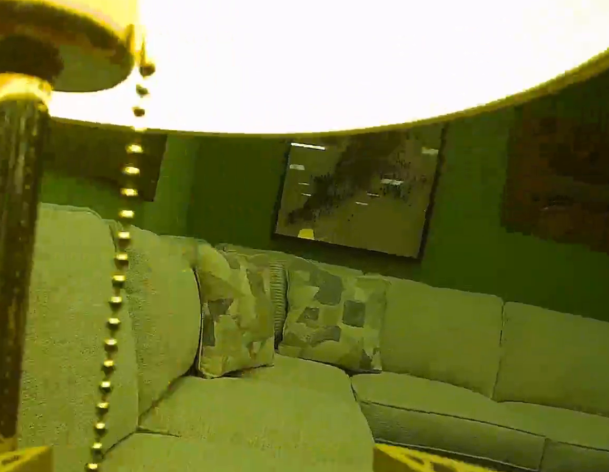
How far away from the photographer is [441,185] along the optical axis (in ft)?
9.038

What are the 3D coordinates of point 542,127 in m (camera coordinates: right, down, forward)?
(1.237, -0.571, 2.800)

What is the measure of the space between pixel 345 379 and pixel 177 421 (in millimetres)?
900

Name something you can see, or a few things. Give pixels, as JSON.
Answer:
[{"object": "beaded string", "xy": [113, 322]}]

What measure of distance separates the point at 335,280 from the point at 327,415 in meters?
0.882

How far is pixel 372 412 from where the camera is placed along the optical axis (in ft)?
5.890

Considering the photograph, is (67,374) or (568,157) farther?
(568,157)

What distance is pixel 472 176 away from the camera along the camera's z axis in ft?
9.069

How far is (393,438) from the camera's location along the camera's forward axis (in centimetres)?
178.5

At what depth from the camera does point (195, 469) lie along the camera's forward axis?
2.728 feet

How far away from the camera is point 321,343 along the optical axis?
2.126 m

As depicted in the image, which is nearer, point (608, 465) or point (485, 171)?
point (608, 465)

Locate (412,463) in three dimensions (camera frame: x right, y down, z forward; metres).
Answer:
(0.023, 0.045, 0.100)

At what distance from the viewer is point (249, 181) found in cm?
272.3

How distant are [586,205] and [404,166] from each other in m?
0.969

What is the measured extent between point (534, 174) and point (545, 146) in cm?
15.7

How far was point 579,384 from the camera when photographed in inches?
93.81

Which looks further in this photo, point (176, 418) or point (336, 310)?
point (336, 310)
